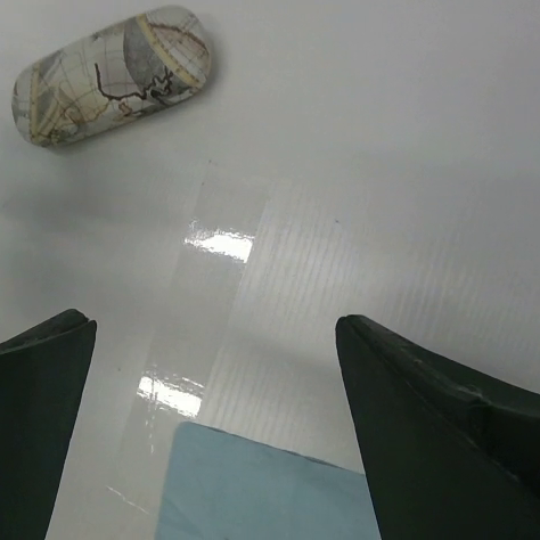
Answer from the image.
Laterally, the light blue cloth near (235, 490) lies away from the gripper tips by 12 millimeters to the right.
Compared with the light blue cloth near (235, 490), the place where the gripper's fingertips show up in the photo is higher.
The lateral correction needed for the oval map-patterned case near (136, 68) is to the left.
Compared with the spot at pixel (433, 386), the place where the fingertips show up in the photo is higher.
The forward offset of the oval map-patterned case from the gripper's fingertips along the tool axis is 207 millimeters.
